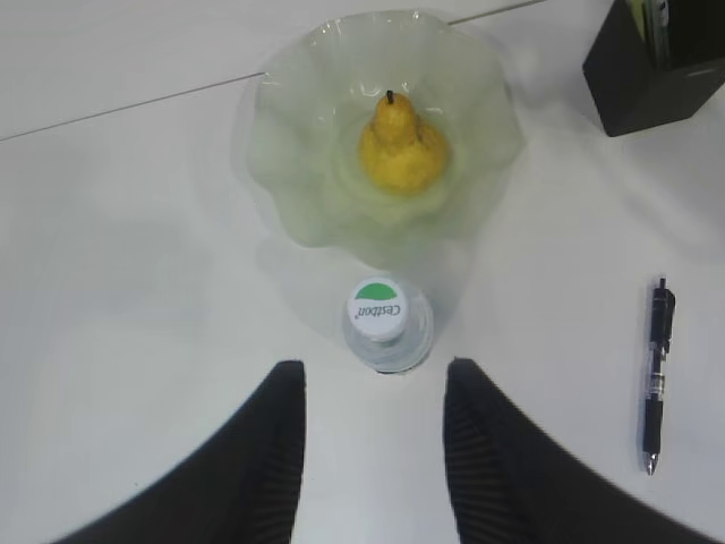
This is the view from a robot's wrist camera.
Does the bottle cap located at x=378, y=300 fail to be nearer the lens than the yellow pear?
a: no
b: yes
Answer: a
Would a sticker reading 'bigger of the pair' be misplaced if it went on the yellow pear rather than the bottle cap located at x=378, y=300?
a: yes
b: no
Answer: b
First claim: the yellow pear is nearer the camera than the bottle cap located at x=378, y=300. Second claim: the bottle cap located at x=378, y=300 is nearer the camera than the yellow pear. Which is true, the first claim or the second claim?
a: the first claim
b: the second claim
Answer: b
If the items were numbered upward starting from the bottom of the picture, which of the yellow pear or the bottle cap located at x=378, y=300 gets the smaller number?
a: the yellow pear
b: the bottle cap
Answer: b
